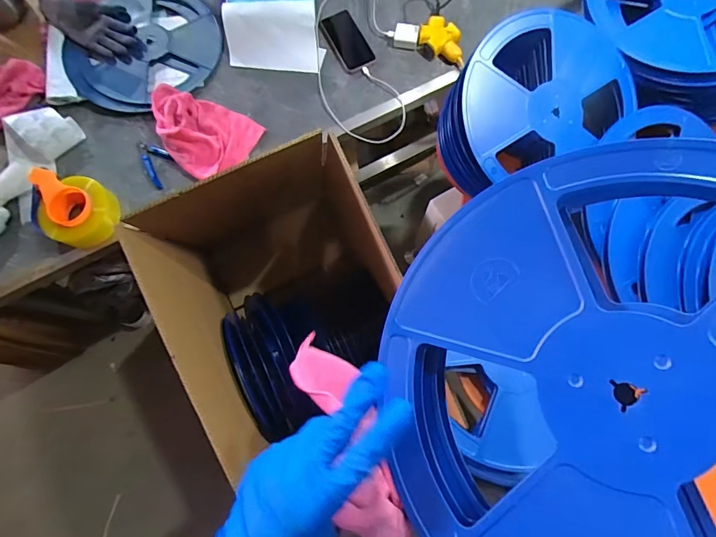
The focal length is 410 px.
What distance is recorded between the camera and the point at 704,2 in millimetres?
695

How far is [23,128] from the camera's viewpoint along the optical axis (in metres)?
0.81

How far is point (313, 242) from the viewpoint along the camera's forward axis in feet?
3.83

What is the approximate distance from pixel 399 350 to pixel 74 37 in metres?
1.04

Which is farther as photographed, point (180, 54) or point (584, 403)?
point (180, 54)

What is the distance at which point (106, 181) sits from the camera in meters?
0.85

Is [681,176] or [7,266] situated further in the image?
[7,266]

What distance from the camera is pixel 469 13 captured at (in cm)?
95.9

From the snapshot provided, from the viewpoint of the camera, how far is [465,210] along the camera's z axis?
1.040ft

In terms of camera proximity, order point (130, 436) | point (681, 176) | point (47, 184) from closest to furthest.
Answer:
point (681, 176)
point (47, 184)
point (130, 436)

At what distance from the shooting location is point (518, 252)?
30.8 centimetres

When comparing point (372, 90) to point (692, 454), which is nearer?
point (692, 454)

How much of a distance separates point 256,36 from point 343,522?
996 mm

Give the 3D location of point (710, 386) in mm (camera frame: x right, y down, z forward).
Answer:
(195, 65, 228)

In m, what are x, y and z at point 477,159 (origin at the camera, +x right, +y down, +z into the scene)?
(0.183, -0.167, 0.632)

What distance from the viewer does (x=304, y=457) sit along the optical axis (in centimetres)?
28.1

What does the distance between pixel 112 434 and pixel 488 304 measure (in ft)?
4.30

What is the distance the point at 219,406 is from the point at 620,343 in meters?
0.66

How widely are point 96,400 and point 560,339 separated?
138.8cm

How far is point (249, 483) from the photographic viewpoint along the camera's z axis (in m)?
0.30

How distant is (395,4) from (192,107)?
21.13 inches

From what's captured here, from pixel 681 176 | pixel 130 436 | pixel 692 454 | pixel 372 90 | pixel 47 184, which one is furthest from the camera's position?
pixel 130 436

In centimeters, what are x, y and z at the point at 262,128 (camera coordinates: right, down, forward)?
(-20.8, -30.4, 89.5)
